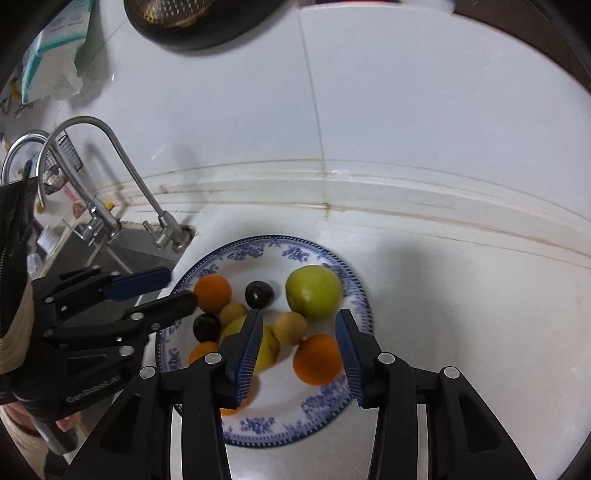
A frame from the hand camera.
depth from camera, the small orange at pixel <212, 289> vs the tap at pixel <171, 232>: closer
The yellow-green fruit at pixel <313, 287>, as compared with the small orange at pixel <212, 289>, is found further to the right in the image.
Relative to the tap, the yellow-green fruit at pixel <313, 287> is on the right in the image.
Camera depth of the tap relative to the yellow-green fruit at pixel <313, 287>: farther.
